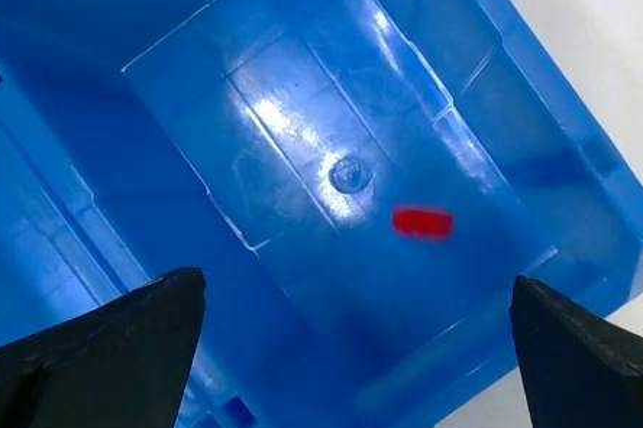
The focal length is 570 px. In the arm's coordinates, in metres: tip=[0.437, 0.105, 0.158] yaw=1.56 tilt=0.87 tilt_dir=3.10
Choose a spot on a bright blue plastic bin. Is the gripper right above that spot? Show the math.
Bright blue plastic bin: pixel (207, 70)
Where the gripper would land: (357, 252)
Offset right in the image ≈ -0.075 m
Offset up in the image ≈ 0.091 m
Image right, in the arm's axes = (cos(yaw), sin(yaw)) = (cos(1.56), sin(1.56)) = (0.011, 1.000)
Image up, in the arm's axes = (-sin(yaw), cos(yaw)) = (-1.000, 0.011)
Move = offset right × image right + offset up × image up = -0.075 × (0.011, 1.000) + 0.091 × (-1.000, 0.011) = (-0.092, -0.074) m
Goal = tip + move = (0.437, 0.105) + (-0.092, -0.074) = (0.345, 0.031) m
Length of the move = √((-0.092)² + (-0.074)²) = 0.118 m
Lined up (within 0.02 m)? 0.118 ≥ 0.02, so no
